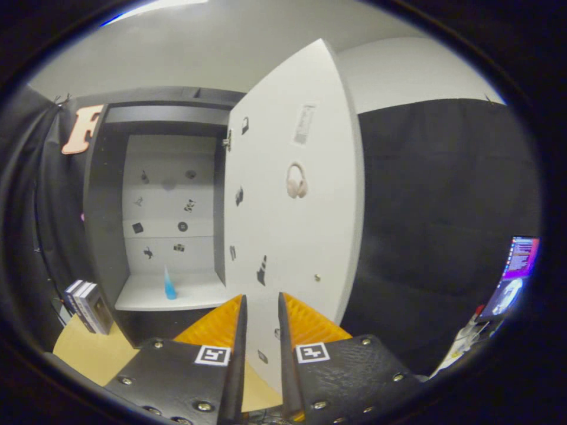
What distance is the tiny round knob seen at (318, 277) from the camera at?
Roughly 0.196 m.
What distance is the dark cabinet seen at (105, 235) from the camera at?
Roughly 0.351 m.
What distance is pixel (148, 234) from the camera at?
Roughly 0.583 m.
